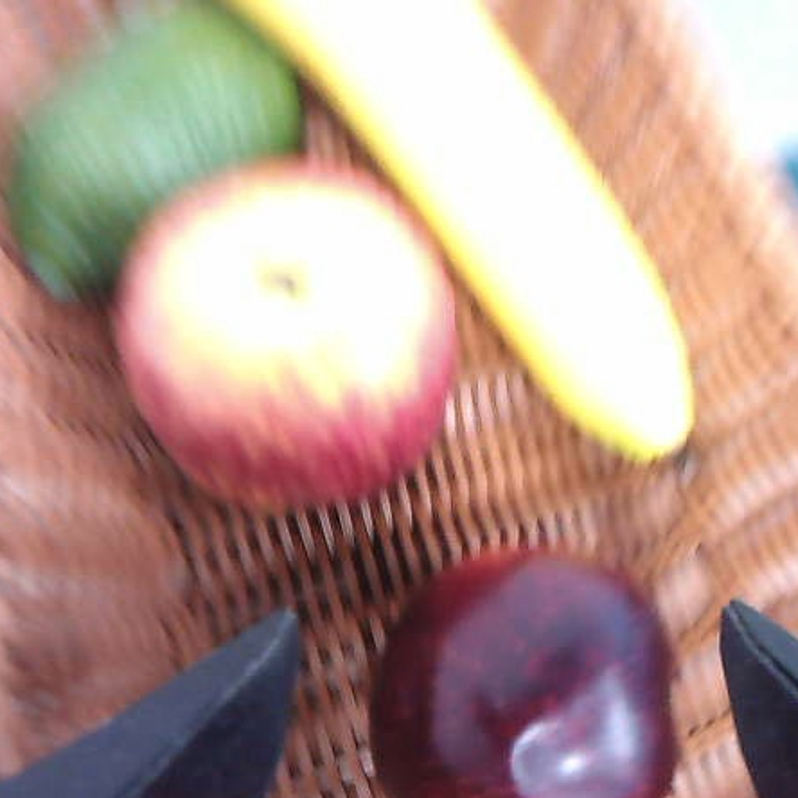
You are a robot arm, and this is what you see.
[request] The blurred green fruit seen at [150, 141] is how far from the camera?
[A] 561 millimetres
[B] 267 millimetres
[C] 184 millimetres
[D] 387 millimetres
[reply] C
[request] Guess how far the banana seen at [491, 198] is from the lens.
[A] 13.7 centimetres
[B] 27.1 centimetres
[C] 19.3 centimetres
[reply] C
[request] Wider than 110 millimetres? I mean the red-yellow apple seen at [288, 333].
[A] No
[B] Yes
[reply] A
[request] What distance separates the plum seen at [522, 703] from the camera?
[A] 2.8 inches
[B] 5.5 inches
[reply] B
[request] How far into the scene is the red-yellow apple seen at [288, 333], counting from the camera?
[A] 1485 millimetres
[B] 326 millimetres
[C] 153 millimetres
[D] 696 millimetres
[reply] C
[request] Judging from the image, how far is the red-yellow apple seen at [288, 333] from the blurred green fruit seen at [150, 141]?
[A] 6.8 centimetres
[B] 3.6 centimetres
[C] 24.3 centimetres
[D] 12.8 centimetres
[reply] A
